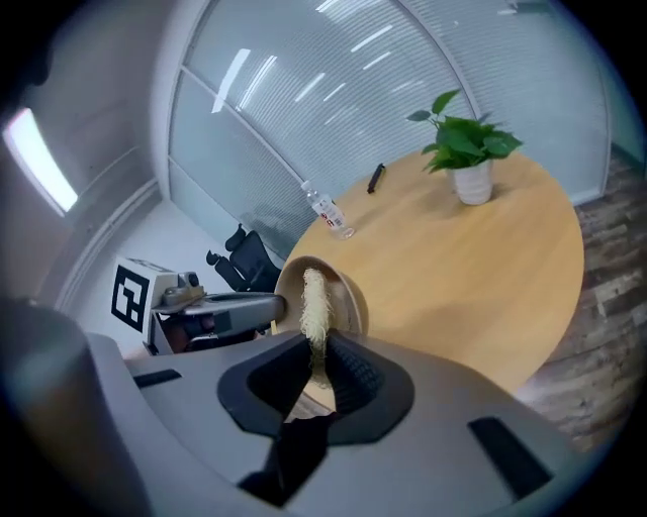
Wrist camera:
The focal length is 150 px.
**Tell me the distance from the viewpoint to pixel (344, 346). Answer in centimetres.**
about 7.9 centimetres

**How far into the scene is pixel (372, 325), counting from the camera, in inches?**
about 10.3 inches

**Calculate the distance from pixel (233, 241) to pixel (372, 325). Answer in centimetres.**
about 160.5 centimetres

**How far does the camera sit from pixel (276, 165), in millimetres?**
about 1058 millimetres

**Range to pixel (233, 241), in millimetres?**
about 1457 millimetres

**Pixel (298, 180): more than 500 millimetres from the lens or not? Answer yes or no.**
yes

